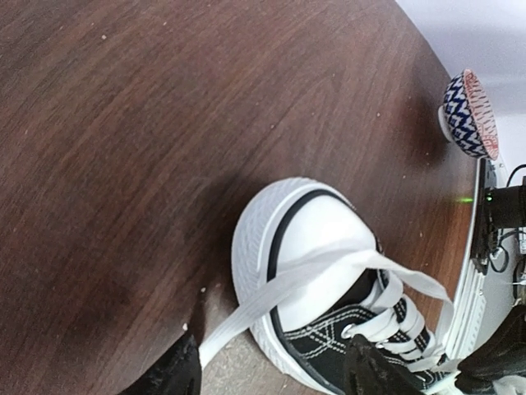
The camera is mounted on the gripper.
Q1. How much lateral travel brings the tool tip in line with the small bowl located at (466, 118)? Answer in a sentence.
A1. The lateral move that lines the hand up with the small bowl is 8.1 inches to the right.

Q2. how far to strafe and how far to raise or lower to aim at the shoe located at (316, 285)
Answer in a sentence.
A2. The end effector points straight at the shoe located at (316, 285) after shifting 0.8 inches to the right and 0.2 inches up.

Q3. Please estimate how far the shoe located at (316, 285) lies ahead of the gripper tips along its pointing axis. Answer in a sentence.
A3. To be level with the shoe located at (316, 285), the gripper must still advance 1.2 inches.

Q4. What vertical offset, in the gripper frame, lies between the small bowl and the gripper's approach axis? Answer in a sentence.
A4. In the wrist view, the vertical jog that puts the tool tip in line with the small bowl is 2.9 inches up.

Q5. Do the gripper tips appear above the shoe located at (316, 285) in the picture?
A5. No.

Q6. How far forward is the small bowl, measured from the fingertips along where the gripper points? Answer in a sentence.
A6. Moving straight along its axis, the tool tip reaches the level of the small bowl after 7.5 inches.

